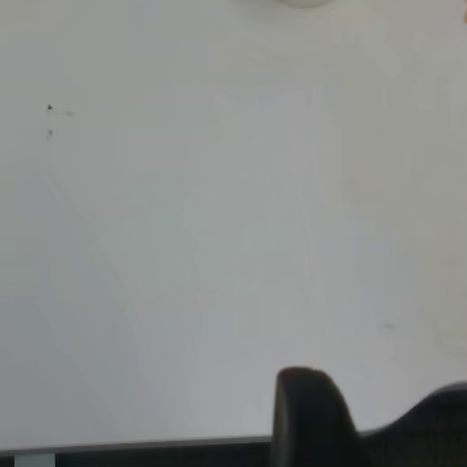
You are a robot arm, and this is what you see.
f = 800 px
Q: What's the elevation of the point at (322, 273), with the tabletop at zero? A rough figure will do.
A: 0cm
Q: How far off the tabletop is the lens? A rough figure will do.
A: 46cm
